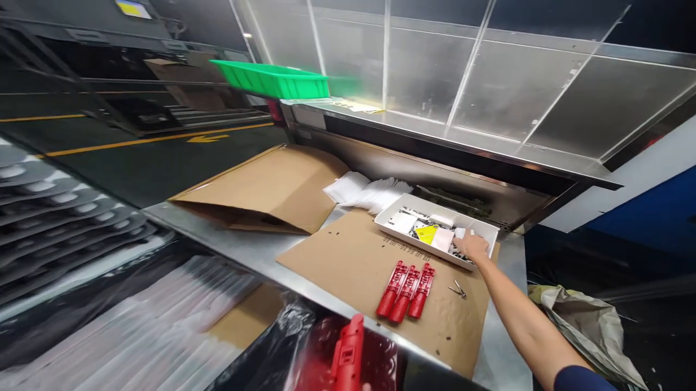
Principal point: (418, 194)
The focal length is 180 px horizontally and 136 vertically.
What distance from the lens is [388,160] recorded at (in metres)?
0.74

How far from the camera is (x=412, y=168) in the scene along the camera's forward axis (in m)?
0.73

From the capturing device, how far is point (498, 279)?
0.35m

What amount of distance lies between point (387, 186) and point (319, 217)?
0.29 m

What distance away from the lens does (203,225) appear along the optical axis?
1.744ft

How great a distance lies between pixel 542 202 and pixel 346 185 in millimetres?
750

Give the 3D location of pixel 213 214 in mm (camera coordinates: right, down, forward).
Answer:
(-632, 83, 546)

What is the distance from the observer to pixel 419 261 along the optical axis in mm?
538

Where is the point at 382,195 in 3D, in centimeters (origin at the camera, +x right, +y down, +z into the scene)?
(-13.9, 0.5, 67.9)

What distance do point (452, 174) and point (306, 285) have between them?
24.71 inches

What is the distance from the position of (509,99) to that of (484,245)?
0.49 meters

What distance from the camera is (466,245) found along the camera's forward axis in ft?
1.60

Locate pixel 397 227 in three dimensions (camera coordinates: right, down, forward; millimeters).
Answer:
(-75, 155, 621)

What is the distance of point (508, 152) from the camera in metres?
0.48

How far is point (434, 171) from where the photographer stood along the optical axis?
70.5cm

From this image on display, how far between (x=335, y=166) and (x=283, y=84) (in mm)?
378

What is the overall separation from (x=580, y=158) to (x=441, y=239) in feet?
1.56

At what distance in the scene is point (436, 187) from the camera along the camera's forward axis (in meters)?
0.74
